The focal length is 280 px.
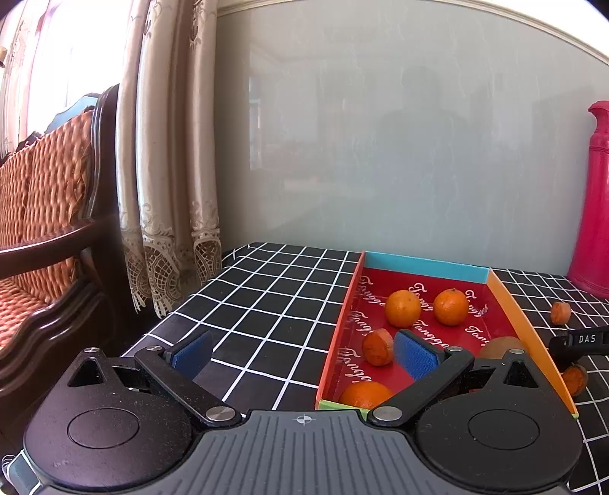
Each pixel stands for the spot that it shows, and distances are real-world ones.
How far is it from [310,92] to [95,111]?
503 millimetres

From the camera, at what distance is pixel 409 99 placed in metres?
0.433

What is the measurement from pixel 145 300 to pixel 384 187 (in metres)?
0.531

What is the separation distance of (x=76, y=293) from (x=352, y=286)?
1.994 feet

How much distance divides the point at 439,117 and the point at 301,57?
11.41 inches

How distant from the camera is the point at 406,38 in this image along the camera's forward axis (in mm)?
386

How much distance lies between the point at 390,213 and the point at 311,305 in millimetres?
278

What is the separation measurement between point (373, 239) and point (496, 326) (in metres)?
0.318

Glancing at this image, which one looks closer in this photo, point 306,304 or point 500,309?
point 500,309

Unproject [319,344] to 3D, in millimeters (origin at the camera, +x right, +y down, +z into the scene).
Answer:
(14, 78, 266)

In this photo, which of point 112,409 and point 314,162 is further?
point 314,162

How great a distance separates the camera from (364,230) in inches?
21.31

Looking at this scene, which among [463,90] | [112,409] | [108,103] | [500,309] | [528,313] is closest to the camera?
[112,409]

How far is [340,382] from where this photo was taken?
0.704ft

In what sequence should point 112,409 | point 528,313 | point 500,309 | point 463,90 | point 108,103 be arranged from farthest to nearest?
point 108,103, point 463,90, point 528,313, point 500,309, point 112,409

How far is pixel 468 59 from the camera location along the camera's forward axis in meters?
0.366

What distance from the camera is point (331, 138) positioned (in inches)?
19.62

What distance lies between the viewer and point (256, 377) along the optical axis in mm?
220

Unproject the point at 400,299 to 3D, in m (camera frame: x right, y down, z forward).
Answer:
(0.099, 0.038, 0.279)

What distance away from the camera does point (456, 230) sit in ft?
1.599

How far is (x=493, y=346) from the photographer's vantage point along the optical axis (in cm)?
18.4

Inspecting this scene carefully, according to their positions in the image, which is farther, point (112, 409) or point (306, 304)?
point (306, 304)

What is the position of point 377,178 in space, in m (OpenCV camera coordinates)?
(0.135, -0.157, 0.501)
